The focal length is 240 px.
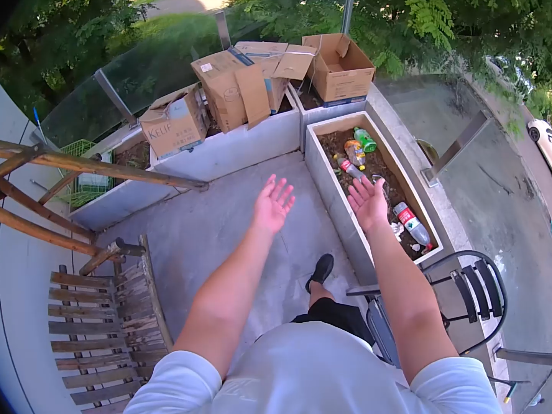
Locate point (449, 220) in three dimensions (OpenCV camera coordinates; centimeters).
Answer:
(96.3, 7.5, 105.9)

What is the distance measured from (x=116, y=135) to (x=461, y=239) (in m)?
2.60

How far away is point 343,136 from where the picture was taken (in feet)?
4.98

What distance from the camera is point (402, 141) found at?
4.190 feet

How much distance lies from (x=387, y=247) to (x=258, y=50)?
1325 mm

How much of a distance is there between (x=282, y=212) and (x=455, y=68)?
3.48 meters

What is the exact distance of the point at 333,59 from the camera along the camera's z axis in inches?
57.94

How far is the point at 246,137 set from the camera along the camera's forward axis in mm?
1492

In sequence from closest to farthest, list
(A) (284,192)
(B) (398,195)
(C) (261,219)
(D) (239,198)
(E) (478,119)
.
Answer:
(C) (261,219), (A) (284,192), (E) (478,119), (B) (398,195), (D) (239,198)

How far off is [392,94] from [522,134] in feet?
5.07

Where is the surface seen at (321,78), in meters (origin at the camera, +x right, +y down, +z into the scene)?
(0.237, -0.739, 1.189)

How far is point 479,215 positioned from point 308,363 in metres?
2.13

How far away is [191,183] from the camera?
1.71 m

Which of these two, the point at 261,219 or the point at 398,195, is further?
the point at 398,195

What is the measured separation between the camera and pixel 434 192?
113.2 cm

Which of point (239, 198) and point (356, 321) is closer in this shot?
point (356, 321)

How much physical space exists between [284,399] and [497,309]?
108.5 centimetres

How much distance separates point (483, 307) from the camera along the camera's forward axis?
689 millimetres

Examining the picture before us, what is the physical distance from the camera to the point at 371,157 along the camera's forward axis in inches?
56.05

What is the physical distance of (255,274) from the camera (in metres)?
0.45

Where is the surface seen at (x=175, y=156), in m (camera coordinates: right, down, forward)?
(-0.673, -0.330, 1.438)

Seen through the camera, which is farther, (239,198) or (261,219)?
(239,198)

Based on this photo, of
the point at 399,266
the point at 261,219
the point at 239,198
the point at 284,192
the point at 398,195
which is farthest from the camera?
the point at 239,198
